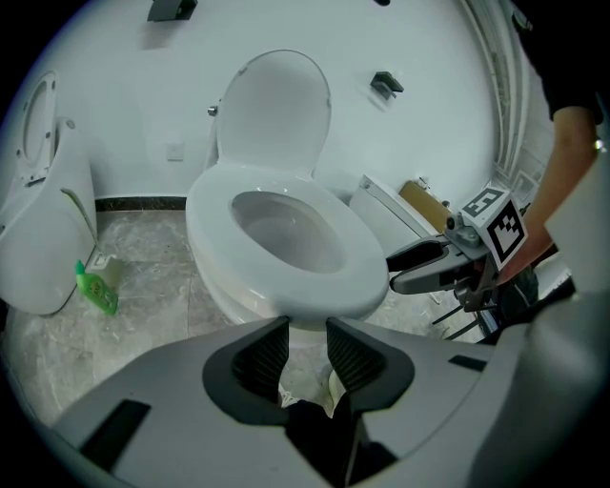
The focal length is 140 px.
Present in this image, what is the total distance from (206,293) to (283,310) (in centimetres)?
52.7

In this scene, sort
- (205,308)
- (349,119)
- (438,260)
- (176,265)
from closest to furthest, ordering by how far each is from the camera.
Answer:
(438,260) → (205,308) → (176,265) → (349,119)

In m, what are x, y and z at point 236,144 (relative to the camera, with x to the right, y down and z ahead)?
(-0.205, -0.293, 0.342)

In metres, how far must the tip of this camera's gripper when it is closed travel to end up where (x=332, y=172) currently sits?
0.976

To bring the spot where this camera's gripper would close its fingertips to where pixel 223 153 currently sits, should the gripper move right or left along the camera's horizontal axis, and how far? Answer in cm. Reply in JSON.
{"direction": "left", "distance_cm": 24.9}

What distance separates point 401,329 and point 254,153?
1.117 metres

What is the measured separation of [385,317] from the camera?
2.376 feet

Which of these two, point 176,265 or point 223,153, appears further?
point 176,265

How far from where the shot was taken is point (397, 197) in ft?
2.631

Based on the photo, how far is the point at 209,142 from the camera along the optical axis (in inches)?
12.66

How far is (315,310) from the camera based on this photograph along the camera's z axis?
11.5cm

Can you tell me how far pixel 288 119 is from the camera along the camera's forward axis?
364 mm

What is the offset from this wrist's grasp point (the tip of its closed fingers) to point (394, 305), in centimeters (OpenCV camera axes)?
(55.0, 33.5, 70.1)

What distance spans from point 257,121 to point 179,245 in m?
0.621

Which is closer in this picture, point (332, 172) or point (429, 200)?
point (332, 172)

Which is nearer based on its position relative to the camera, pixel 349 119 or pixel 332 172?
pixel 349 119

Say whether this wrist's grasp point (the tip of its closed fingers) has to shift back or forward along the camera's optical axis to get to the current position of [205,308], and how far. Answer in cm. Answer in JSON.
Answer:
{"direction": "forward", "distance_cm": 32.2}

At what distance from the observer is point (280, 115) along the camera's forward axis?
1.143 feet

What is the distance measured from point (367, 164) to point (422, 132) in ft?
2.080

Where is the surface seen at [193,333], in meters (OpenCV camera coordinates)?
(-0.378, 0.292, 0.362)

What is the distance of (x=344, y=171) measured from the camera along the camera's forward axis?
3.032 feet

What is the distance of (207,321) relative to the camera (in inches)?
16.00

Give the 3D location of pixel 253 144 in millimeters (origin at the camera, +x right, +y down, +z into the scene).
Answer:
(-163, -303, 364)

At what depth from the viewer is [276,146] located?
399 millimetres

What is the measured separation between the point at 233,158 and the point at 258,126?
0.122 m

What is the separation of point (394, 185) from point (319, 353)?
4.695 feet

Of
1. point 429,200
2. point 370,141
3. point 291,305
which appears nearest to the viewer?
point 291,305
